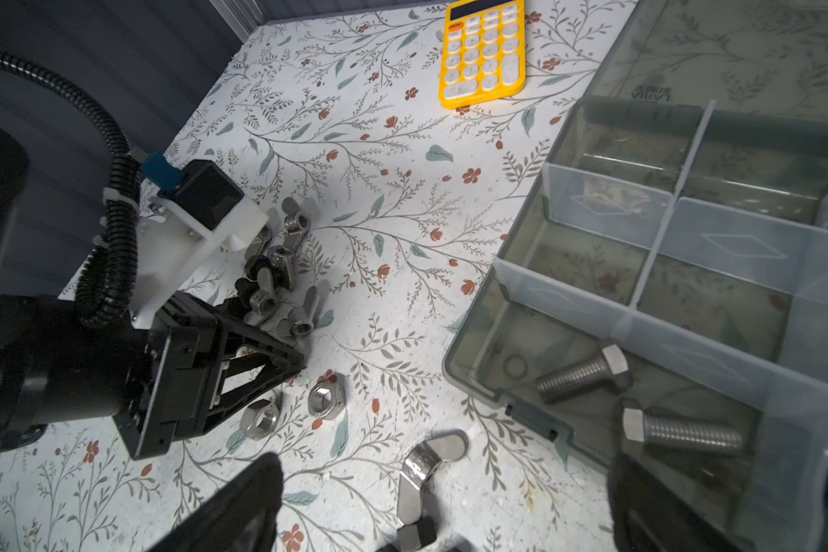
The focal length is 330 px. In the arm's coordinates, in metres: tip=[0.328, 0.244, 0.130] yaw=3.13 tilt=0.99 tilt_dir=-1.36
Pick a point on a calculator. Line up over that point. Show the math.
Calculator: pixel (483, 74)
Spot straight below the gripper: (503, 469)
Error right in the image ≈ 0.012 m (measured in the arm's xy plane; from this camera angle, the point appears left of the landing spot)
Error up in the image ≈ 0.319 m
Image right, in the arm's axes = (cos(yaw), sin(yaw)) = (cos(3.13), sin(3.13)) = (-1.000, 0.012)
Image up, in the arm's axes = (-sin(yaw), cos(yaw)) = (-0.012, -1.000)
Move = error right × image right + error up × image up = 0.012 × (-1.000, 0.012) + 0.319 × (-0.012, -1.000) = (-0.016, -0.319) m
Goal = tip + move = (0.328, 0.244) + (-0.016, -0.319) = (0.312, -0.075) m
Distance to move = √((-0.016)² + (-0.319)²) = 0.319 m
Lined up before moving (within 0.02 m)? 0.319 ≥ 0.02, so no
